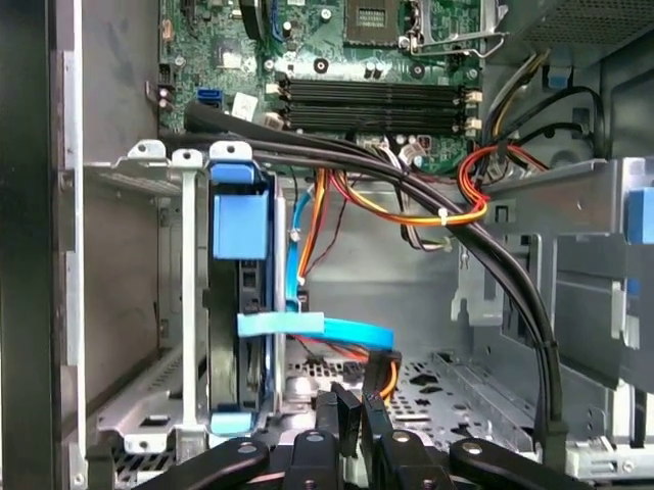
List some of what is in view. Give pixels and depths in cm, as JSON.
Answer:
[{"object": "green motherboard", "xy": [337, 60], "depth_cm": 30.8}]

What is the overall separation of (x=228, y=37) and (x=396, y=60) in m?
0.130

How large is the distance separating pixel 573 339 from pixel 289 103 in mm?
240

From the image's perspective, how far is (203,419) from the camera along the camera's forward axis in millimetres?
175

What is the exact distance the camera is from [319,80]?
0.303m

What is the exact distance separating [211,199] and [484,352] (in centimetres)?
24.0

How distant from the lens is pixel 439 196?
245mm

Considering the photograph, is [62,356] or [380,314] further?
[380,314]

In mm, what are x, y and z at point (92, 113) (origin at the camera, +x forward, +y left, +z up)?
(209, 122, 71)

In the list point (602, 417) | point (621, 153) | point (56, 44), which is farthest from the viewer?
point (621, 153)

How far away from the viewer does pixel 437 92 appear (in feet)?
1.018

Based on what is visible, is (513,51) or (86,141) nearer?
(86,141)

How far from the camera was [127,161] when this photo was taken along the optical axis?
0.550ft

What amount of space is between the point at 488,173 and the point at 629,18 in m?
0.126

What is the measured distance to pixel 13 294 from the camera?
147mm

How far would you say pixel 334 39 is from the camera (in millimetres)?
308

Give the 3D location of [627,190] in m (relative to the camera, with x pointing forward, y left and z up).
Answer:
(0.176, -0.132, 0.026)

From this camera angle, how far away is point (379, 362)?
0.189 m
